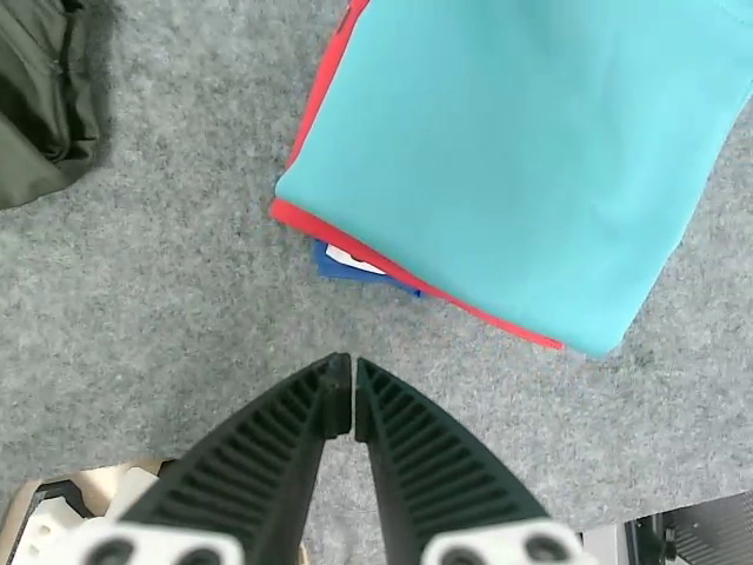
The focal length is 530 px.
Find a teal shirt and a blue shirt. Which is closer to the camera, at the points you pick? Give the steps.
Teal shirt: at (518, 154), depth ≈ 19.6 cm
Blue shirt: at (335, 268), depth ≈ 24.2 cm
Depths: 19.6 < 24.2
Closer to the camera: teal shirt
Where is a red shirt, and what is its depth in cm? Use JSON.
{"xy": [288, 212], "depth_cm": 21.8}
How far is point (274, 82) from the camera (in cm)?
24.7
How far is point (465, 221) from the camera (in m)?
0.198
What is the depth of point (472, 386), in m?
0.291
